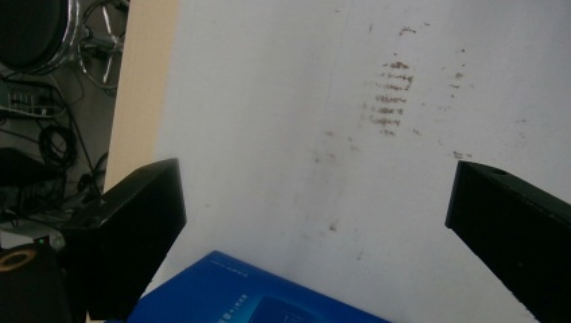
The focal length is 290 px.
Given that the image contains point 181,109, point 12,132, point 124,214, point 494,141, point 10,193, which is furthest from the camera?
point 12,132

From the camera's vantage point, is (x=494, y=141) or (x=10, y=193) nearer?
(x=494, y=141)

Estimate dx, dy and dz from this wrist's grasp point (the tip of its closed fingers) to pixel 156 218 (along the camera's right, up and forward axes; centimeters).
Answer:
(-4.6, -0.9, -3.1)

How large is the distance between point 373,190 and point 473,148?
100 mm

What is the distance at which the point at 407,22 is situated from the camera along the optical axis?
11.05 inches

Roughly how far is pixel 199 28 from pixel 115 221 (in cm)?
33.4

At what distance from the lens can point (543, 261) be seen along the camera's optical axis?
0.06 meters

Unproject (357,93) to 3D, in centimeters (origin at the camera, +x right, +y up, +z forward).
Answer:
(7.3, 7.0, 29.9)

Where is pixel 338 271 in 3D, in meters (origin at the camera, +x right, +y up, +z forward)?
(0.058, -0.120, 0.321)

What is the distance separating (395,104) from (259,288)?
0.23 m

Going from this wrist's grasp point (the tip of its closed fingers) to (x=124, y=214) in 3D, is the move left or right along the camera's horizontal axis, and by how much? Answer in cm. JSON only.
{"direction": "left", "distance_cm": 4.8}

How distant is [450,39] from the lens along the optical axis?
272 mm

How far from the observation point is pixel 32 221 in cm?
127.2

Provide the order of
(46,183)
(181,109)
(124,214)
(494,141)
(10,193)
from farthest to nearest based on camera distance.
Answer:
(46,183) → (10,193) → (181,109) → (494,141) → (124,214)

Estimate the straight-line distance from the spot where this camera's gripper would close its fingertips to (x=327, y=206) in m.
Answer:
0.21

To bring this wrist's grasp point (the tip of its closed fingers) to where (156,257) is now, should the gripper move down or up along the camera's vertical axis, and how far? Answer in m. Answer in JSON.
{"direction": "down", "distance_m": 0.020}

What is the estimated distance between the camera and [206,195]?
0.36m

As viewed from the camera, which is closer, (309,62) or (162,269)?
(309,62)

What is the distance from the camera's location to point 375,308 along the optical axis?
31.3 centimetres

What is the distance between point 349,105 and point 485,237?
239mm

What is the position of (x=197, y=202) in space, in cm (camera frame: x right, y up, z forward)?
(-11.1, -5.1, 36.6)

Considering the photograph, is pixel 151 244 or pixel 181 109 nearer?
pixel 151 244

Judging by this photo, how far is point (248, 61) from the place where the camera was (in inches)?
13.02

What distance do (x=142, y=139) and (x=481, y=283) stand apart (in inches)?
16.53

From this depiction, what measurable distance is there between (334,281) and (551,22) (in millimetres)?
315

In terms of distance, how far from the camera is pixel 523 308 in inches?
10.78

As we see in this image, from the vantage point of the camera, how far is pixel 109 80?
120.7 cm
